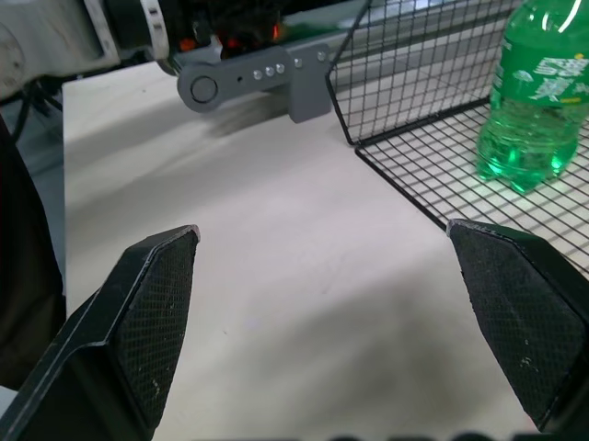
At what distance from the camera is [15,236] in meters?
0.594

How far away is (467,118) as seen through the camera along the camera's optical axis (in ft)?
1.085

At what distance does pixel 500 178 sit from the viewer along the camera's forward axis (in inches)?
10.61

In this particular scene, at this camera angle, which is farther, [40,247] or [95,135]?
[40,247]

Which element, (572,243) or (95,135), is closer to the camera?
(572,243)

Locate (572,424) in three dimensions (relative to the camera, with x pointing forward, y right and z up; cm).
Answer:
(6.2, 4.9, -3.5)

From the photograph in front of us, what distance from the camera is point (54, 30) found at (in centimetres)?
22.2

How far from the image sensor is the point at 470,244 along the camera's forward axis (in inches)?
3.64

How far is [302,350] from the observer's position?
0.184m

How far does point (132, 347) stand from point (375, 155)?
0.897 ft

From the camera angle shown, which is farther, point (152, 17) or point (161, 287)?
point (152, 17)

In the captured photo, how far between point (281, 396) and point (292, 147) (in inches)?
8.61

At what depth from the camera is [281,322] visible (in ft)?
0.650

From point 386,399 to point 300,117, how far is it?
0.852 ft

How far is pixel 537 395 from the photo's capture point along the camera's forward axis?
0.223ft

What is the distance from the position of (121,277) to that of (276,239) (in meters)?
0.179

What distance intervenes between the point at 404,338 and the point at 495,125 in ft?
0.512

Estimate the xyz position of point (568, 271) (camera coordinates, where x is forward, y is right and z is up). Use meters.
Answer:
(0.067, 0.052, -0.010)

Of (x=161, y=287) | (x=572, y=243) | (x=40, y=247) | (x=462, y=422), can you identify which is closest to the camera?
(x=161, y=287)

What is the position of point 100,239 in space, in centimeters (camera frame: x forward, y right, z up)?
(26.7, -13.9, -1.5)

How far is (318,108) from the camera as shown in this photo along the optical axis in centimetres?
35.1

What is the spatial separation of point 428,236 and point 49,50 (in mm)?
267

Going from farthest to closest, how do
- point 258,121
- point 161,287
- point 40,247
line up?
1. point 40,247
2. point 258,121
3. point 161,287
